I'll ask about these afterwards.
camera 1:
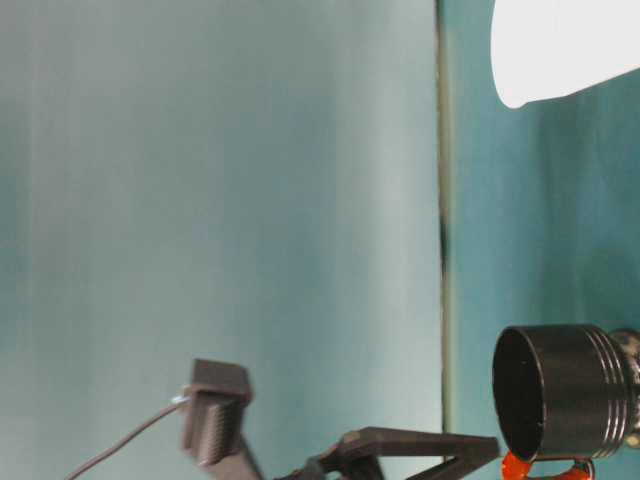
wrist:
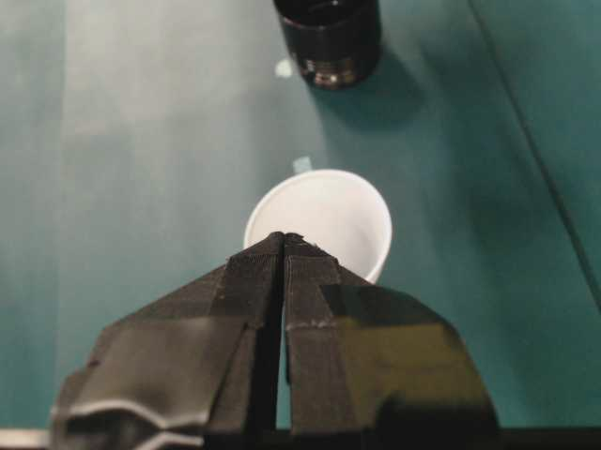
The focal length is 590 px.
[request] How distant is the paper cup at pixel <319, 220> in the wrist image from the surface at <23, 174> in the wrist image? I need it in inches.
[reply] 10
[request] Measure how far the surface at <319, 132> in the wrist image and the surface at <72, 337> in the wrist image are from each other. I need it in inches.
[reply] 9
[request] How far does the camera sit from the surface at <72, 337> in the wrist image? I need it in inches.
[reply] 15
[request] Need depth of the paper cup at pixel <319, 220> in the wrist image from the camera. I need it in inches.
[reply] 14
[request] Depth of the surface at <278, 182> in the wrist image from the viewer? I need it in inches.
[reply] 16
